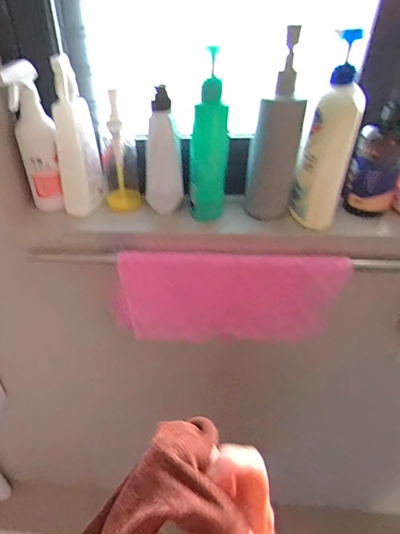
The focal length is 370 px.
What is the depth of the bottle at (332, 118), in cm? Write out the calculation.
Edges: (362, 30), (305, 228)
Real size ≈ 29.4 cm
Size in the image = √((362 - 305)² + (228 - 30)²) = 206 px
Depth = focal length × real size / size in the image = 370 × 29.4 / 206 = 52.8 cm
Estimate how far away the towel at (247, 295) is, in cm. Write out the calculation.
Edges: (116, 271), (352, 271)
Real size ≈ 41.6 cm
Size in the image = 352 - 116 = 236 px
Depth = focal length × real size / size in the image = 370 × 41.6 / 236 = 65.2 cm
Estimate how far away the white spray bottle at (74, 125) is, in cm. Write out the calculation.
Edges: (63, 53), (86, 216)
Real size ≈ 26.6 cm
Size in the image = √((86 - 63)² + (216 - 53)²) = 165 px
Depth = focal length × real size / size in the image = 370 × 26.6 / 165 = 59.6 cm
